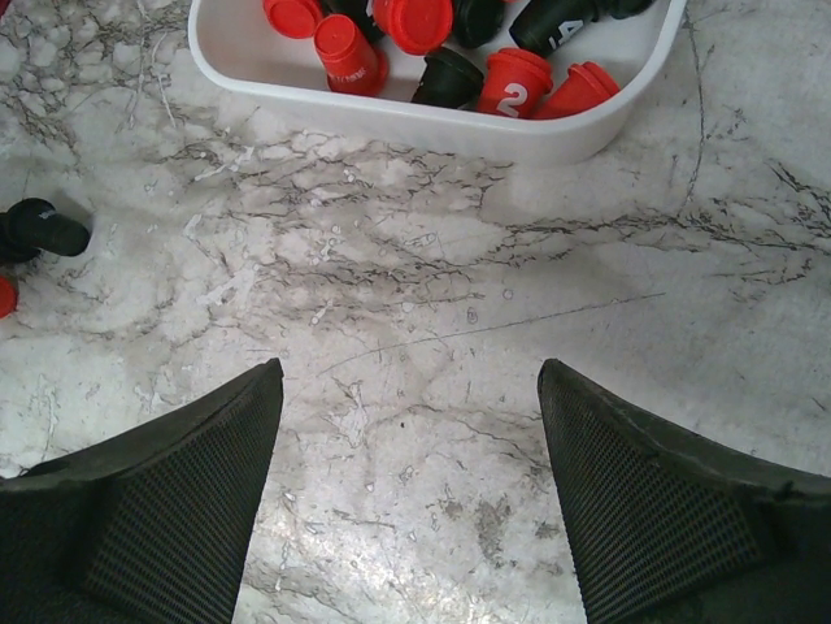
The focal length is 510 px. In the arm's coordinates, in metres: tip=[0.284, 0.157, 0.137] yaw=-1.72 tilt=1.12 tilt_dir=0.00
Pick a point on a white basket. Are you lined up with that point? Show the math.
White basket: at (238, 51)
Where the gripper would land if it went straight down: (476, 398)
Offset right in the picture ≈ -0.128 m
Offset up in the picture ≈ 0.202 m
Picture right, in the arm's axes = (cos(yaw), sin(yaw)) = (cos(-1.72), sin(-1.72)) = (-0.149, -0.989)
Picture up, in the arm's axes = (-sin(yaw), cos(yaw)) = (0.989, -0.149)
Move = offset right × picture right + offset up × picture up = -0.128 × (-0.149, -0.989) + 0.202 × (0.989, -0.149) = (0.219, 0.096) m
Goal = tip + move = (0.284, 0.157) + (0.219, 0.096) = (0.503, 0.253) m
Length of the move = √(0.219² + 0.096²) = 0.239 m
Lined up (within 0.02 m)? 0.239 ≥ 0.02, so no
